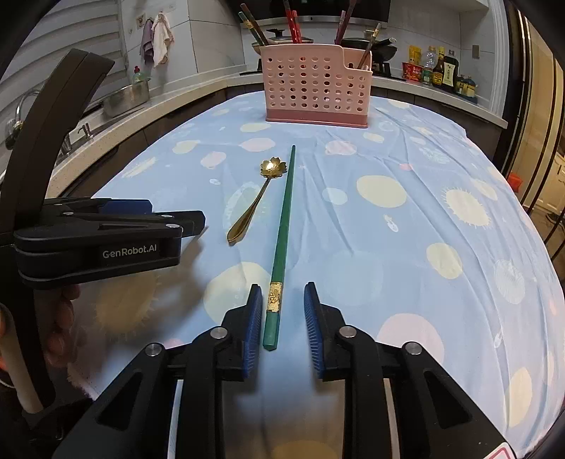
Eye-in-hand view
Prompt: Measure how far the surface at column 412, row 247 and the surface at column 135, row 83 are from each other. In mm, please. Number only.
Response: 1093

Prompt: Which is nearer in depth, the surface at column 135, row 83 or the surface at column 445, row 322?
Response: surface at column 445, row 322

Prompt: Verify: the surface at column 412, row 247 has smaller depth from the camera than the surface at column 280, row 139.
Response: yes

